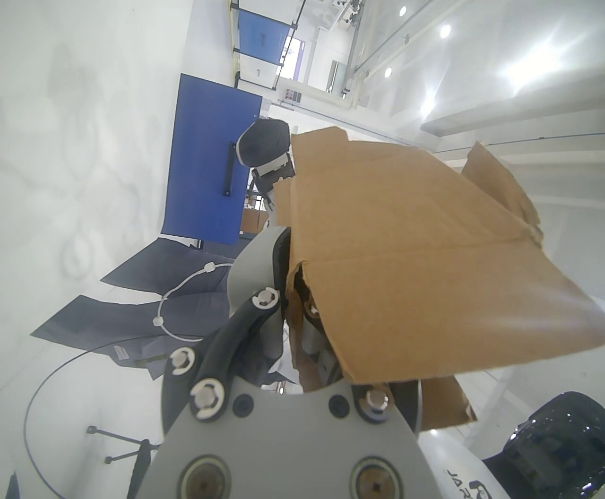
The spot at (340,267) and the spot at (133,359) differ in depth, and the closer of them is the spot at (340,267).
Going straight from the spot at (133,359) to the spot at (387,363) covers 78.9 cm.
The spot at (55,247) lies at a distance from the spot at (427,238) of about 30.6 cm.
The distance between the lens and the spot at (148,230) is 44.1 cm.
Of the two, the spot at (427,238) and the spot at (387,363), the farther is the spot at (427,238).
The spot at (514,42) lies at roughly 309.0 cm from the camera.
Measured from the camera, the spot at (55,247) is 20.4 cm away.
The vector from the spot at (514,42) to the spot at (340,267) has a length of 566.1 cm.
